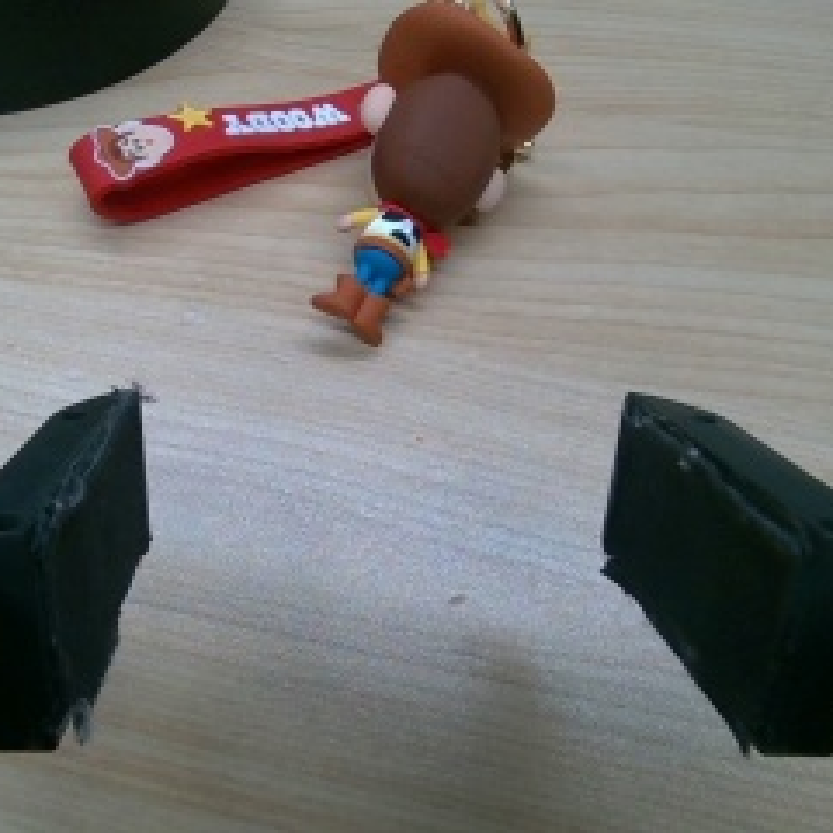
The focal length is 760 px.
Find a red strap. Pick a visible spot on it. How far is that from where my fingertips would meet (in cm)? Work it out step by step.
Where the fingertips would meet: at (374, 460), depth ≈ 11.2 cm
Red strap: at (154, 164), depth ≈ 16.4 cm
Ahead = object depth − fingertip depth = 16.4 − 11.2 = 5.2 cm
Right of the fingertips ≈ -4.4 cm
Down from the fingertips ≈ -6.1 cm
Straight-line distance = √(ahead² + right² + down²) = √(5.2² + (-4.4)² + (-6.1)²) = 9.1 cm
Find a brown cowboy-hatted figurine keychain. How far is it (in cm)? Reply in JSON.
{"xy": [459, 95], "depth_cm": 15.5}
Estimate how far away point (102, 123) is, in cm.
19.5
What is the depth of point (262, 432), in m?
0.144
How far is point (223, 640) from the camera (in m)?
0.122
